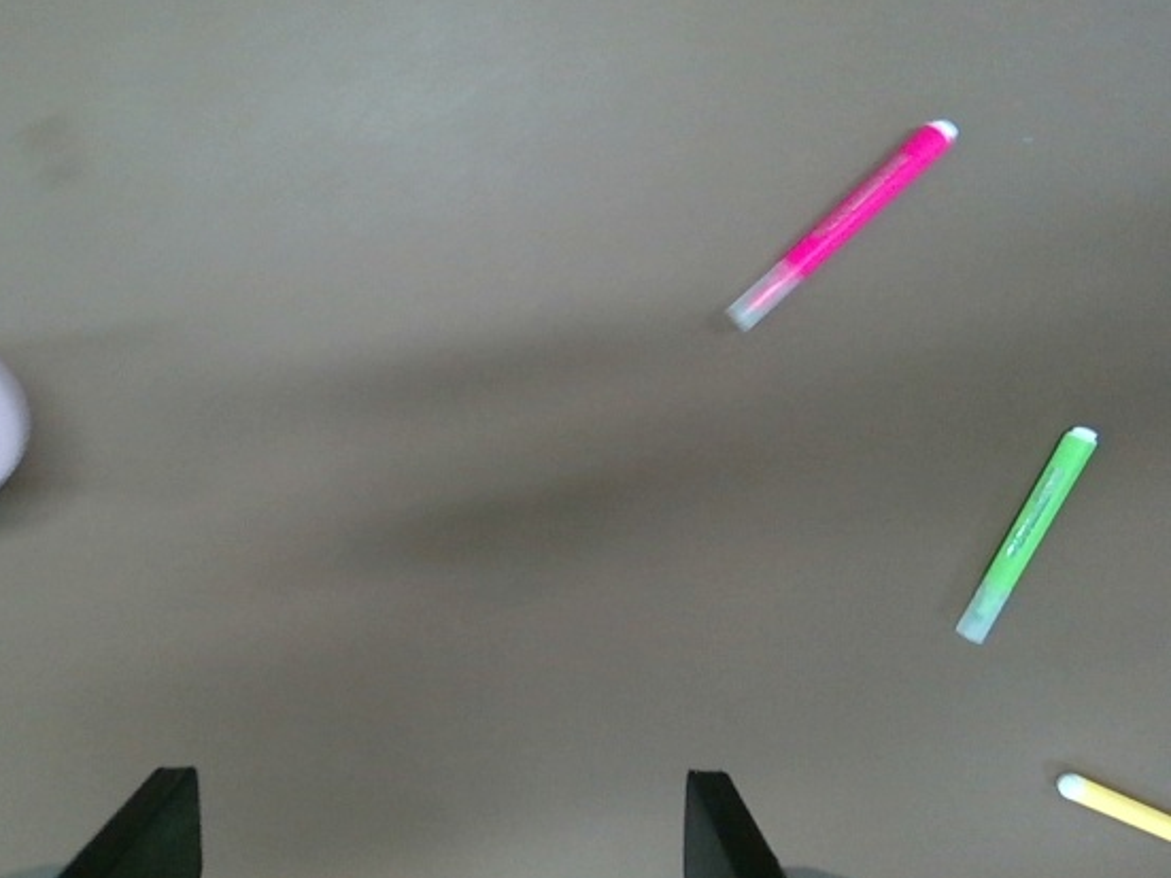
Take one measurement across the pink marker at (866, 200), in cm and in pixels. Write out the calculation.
True size ≈ 13.7 cm
Opposite edges: (735, 323), (951, 122)
Size in pixels = √((951 − 735)² + (323 − 122)²) = 295 px
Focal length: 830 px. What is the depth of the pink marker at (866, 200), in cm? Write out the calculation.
Depth = focal length × true size / size in pixels = 830 × 13.7 / 295 = 38.5 cm
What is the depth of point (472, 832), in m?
0.50
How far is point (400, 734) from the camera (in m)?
0.48
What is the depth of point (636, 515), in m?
0.45
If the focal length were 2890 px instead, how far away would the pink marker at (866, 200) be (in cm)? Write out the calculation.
Depth = focal length × true size / size in pixels = 2890 × 13.7 / 295 = 134.2 cm
